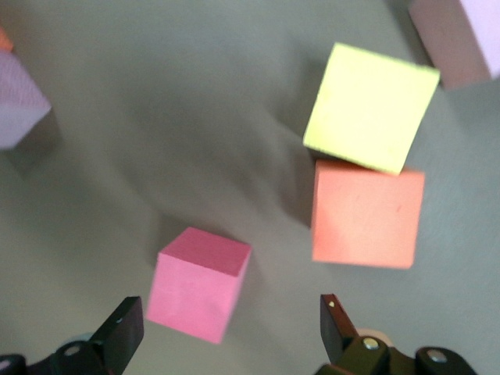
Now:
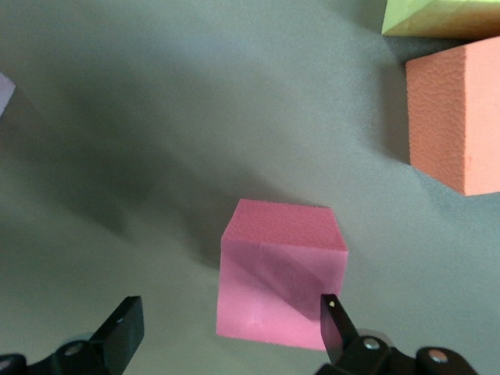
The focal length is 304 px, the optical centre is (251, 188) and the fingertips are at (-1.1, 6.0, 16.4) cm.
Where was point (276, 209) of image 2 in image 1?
[209, 239]
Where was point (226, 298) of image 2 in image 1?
[156, 293]
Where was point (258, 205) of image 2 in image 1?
[200, 234]
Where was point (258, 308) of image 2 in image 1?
[176, 305]
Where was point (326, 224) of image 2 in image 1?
[238, 257]
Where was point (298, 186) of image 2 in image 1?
[233, 227]
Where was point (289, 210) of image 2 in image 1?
[218, 242]
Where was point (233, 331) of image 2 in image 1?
[157, 317]
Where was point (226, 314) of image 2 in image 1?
[155, 305]
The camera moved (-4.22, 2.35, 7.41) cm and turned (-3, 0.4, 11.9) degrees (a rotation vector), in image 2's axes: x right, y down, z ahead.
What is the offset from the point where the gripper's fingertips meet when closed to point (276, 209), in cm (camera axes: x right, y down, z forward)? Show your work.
In image 1: (209, 239)
Lens distortion: small
Corrected for the turn = (209, 239) rotated by (3, -0.4, -11.9) degrees = (217, 231)
Shift in x = 217 - 276 = -59 px
Pixels from centre = 217 - 251 = -34 px
Depth = (focal length * move right - pixels from centre * move ahead) / shift = (304 * (-4.22) - (-34) * 7.41) / (-59) = (-1282.88 - (-251.94)) / (-59) = -1030.94 / (-59) = 17.5 cm
Right of the camera = (x - centre x) * depth / focal length = (276 - 251) * 17.5 / 304 = 1.4 cm
Down from the camera = (y - centre y) * depth / focal length = (209 - 188) * 17.5 / 304 = 1.2 cm
From the fingertips = (right, down, depth) - fingertips = (1.4, 1.2, 17.5) - (-1.1, 6.0, 16.4) = (2.5, -4.8, 1.1) cm
Between the fingers? no
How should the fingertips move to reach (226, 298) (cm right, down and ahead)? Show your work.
In image 1: (156, 293)
Lens distortion: small
Corrected for the turn = (156, 293) rotated by (3, -0.4, -11.9) degrees = (177, 293)
Shift in x = 177 - 226 = -49 px
Pixels from centre = 177 - 251 = -74 px
Depth = (focal length * move right - pixels from centre * move ahead) / shift = (304 * (-4.22) - (-74) * 7.41) / (-49) = (-1282.88 - (-548.34)) / (-49) = -734.54 / (-49) = 15.0 cm
Right of the camera = (x - centre x) * depth / focal length = (226 - 251) * 15.0 / 304 = -1.2 cm
Down from the camera = (y - centre y) * depth / focal length = (298 - 188) * 15.0 / 304 = 5.4 cm
From the fingertips = (right, down, depth) - fingertips = (-1.2, 5.4, 15.0) - (-1.1, 6.0, 16.4) = (-0.1, -0.6, -1.4) cm
Between the fingers? yes
